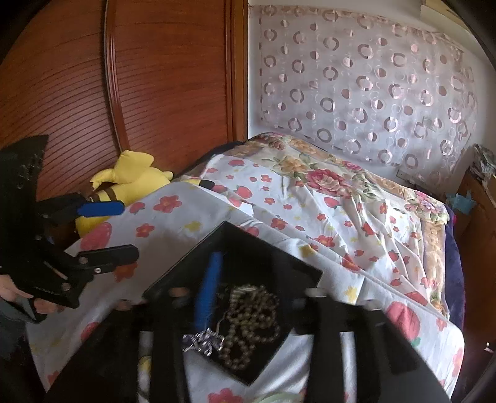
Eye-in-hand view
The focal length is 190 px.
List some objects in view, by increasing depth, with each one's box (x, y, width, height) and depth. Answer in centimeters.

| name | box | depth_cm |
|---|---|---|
| silver jewelry | [182, 328, 42, 28] | 15.7 |
| black tray | [144, 222, 178, 163] | 22.0 |
| yellow plush toy | [76, 150, 97, 87] | 55.0 |

